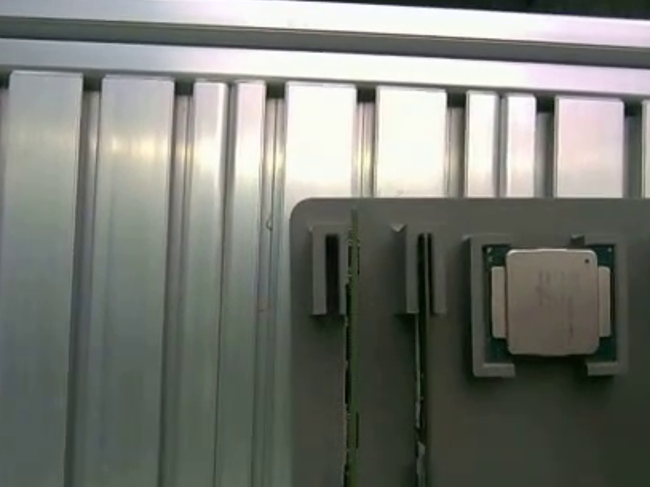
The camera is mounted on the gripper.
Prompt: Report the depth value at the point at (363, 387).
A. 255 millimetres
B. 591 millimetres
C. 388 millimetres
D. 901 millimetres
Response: A

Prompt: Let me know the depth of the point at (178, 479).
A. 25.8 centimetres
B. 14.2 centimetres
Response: A

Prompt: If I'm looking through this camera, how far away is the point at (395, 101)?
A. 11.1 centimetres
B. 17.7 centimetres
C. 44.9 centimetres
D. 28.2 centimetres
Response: D

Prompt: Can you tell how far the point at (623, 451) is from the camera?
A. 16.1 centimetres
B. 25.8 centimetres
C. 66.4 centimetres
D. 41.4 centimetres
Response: B

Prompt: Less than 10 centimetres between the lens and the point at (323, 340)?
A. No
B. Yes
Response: A

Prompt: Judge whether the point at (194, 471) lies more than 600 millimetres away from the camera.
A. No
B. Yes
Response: A

